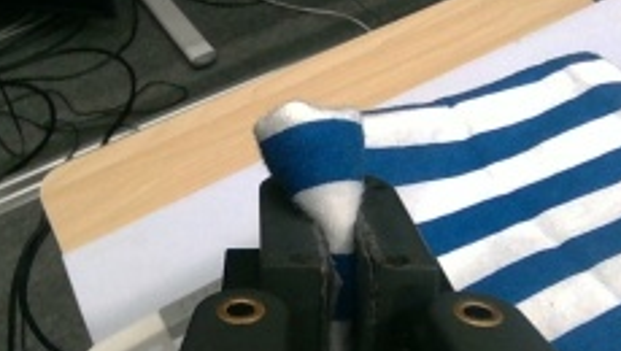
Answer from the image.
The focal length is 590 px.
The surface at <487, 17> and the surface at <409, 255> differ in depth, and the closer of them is the surface at <409, 255>.
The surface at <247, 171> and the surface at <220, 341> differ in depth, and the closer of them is the surface at <220, 341>.
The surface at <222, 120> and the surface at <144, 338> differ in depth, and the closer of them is the surface at <144, 338>.
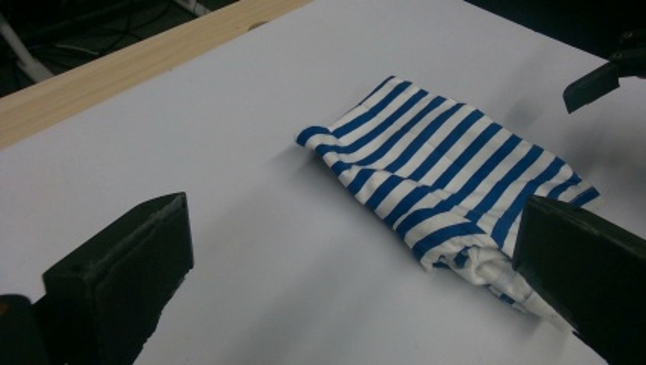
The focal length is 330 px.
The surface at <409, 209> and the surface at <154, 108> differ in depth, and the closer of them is the surface at <409, 209>.
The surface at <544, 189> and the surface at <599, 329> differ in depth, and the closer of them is the surface at <599, 329>.
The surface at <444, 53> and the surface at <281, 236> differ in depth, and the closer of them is the surface at <281, 236>.
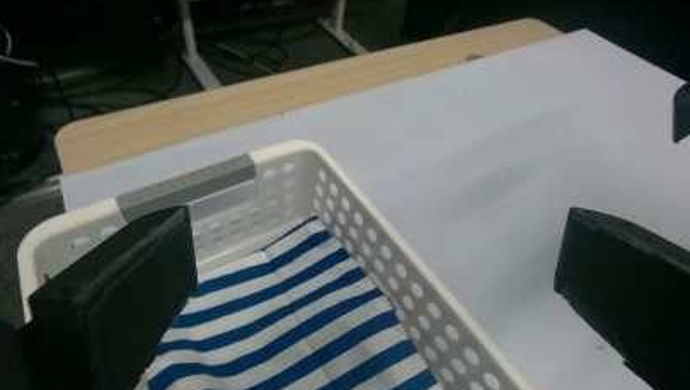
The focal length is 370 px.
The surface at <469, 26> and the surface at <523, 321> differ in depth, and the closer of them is the surface at <523, 321>.
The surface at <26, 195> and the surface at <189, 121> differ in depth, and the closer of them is the surface at <189, 121>.
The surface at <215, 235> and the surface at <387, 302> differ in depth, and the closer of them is the surface at <387, 302>.
